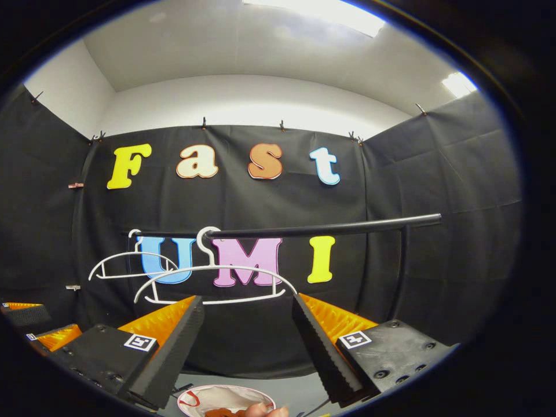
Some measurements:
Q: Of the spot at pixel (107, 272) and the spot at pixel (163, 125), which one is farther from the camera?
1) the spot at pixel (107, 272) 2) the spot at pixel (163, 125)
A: 2
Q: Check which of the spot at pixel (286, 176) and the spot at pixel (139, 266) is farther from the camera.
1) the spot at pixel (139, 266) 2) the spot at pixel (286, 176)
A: 2
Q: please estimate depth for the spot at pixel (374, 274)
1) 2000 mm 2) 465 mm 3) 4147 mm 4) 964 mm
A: 4
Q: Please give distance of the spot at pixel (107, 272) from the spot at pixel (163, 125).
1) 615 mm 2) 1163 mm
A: 2
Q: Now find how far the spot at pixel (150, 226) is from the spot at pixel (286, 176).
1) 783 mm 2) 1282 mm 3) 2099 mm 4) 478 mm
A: 1
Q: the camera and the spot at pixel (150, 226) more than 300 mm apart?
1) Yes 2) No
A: 1
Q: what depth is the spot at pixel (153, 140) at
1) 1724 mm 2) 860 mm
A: 2
